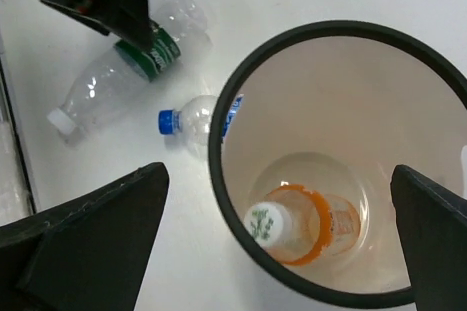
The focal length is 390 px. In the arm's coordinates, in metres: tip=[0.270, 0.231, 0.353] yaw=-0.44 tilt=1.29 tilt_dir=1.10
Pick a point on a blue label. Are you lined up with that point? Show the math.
Blue label: pixel (236, 105)
Going straight down, the gripper lands at: (265, 220)
Offset right in the picture ≈ -0.023 m
Offset up in the picture ≈ 0.080 m
Picture right, in the arm's axes = (cos(yaw), sin(yaw)) = (cos(-0.44), sin(-0.44)) = (0.905, -0.426)
Picture up, in the arm's axes = (-sin(yaw), cos(yaw)) = (0.426, 0.905)
Move = offset right × picture right + offset up × picture up = -0.023 × (0.905, -0.426) + 0.080 × (0.426, 0.905) = (0.013, 0.082) m
Target = tip + move = (0.270, 0.231) + (0.013, 0.082) = (0.283, 0.313) m
Length of the move = √(0.013² + 0.082²) = 0.083 m
Lined up (within 0.02 m)? 0.083 ≥ 0.02, so no
